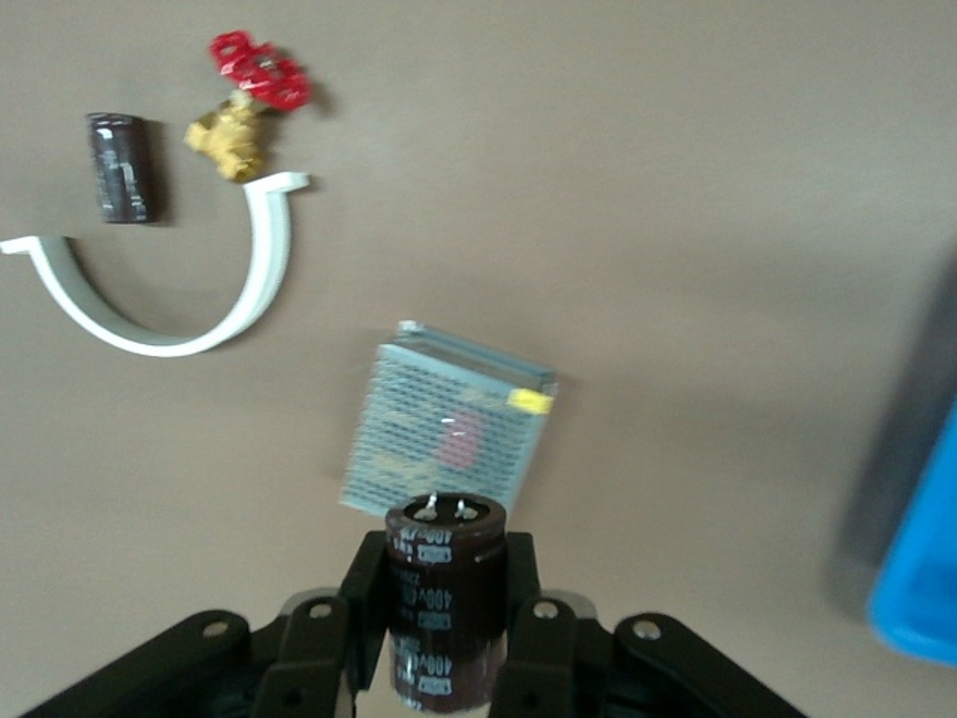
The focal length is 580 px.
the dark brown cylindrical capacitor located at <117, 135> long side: 2.4 in
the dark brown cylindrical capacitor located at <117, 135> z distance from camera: 13.0 in
